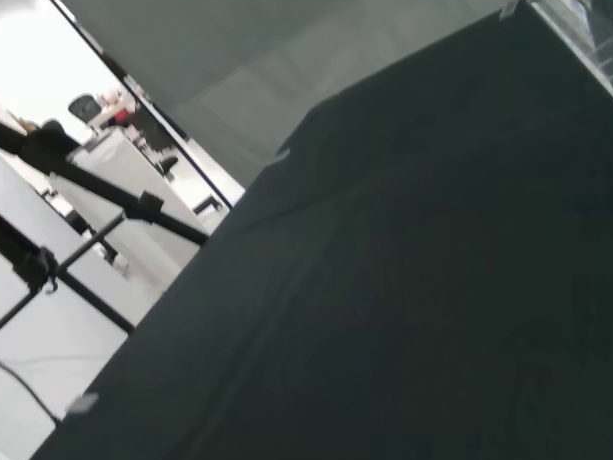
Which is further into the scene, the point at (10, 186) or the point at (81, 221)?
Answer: point at (81, 221)
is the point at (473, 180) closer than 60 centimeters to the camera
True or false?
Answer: true
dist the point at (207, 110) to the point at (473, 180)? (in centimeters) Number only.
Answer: 198
